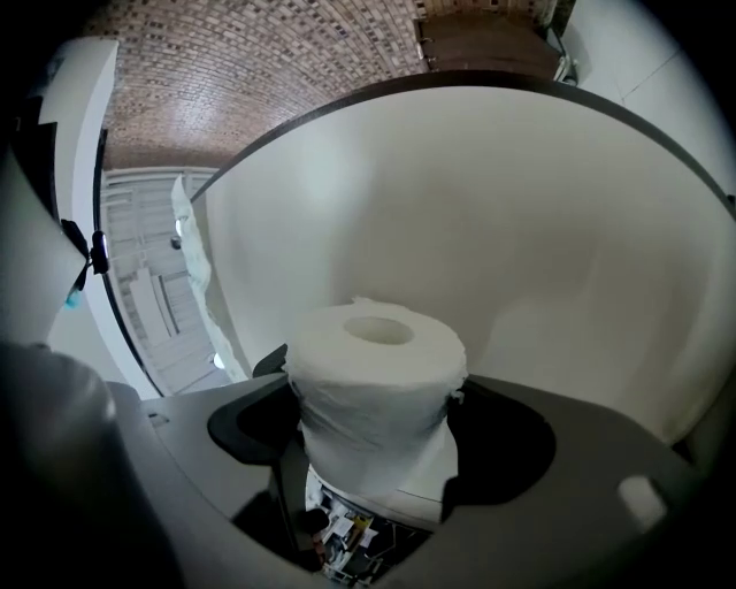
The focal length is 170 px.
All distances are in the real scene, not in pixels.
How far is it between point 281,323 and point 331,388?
23.8 centimetres

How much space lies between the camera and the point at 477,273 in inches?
4.66

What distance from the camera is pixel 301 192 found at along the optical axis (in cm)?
16.2

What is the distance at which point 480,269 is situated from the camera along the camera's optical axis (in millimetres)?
117

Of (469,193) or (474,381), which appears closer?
(474,381)

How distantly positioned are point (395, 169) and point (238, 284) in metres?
0.332

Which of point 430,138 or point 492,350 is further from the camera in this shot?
point 492,350

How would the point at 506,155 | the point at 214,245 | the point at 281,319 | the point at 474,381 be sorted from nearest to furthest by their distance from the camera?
the point at 474,381 < the point at 506,155 < the point at 281,319 < the point at 214,245

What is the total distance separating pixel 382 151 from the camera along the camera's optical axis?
0.117 metres

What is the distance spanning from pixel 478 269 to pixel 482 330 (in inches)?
2.08

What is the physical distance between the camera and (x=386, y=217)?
0.135 m

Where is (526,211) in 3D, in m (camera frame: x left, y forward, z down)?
(-0.106, 0.090, -0.054)

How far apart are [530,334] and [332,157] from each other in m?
0.231

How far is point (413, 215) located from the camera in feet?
0.412

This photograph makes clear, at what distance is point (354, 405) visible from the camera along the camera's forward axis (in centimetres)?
5.4

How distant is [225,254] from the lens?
11.16 inches

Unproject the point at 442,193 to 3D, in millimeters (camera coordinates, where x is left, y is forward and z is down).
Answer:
(-52, 111, -70)

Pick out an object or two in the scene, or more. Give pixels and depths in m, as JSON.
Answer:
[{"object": "white toilet paper roll", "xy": [374, 369], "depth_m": 0.058}]
